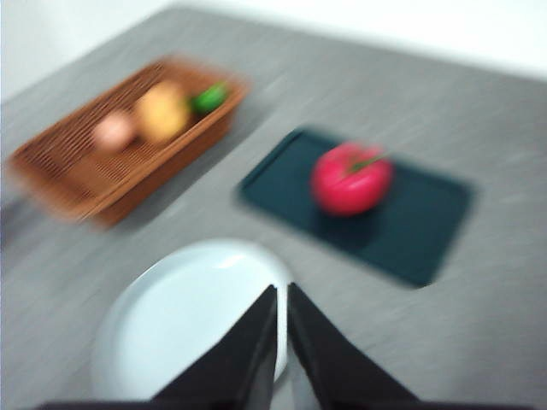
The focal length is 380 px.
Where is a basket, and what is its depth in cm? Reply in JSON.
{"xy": [80, 183], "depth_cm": 53.4}
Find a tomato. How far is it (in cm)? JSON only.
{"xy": [352, 175], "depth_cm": 41.7}
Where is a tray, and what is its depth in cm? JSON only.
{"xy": [403, 237], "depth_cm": 43.2}
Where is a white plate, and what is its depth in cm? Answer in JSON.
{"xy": [173, 313], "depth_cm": 39.6}
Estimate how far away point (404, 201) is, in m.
0.467
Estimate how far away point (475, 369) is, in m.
0.339
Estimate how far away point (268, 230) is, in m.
0.461
